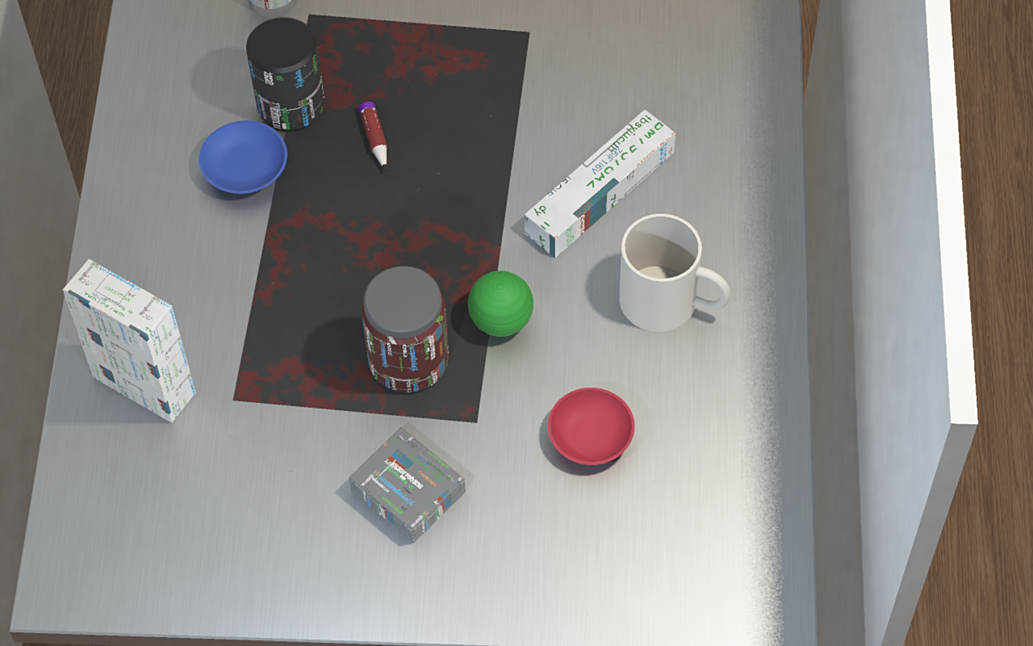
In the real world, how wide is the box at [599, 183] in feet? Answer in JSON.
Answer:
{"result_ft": 0.2}
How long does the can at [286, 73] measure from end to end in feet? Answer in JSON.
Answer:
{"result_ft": 0.4}
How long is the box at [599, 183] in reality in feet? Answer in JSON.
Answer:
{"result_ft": 0.6}
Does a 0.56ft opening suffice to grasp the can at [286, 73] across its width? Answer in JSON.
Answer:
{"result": true}
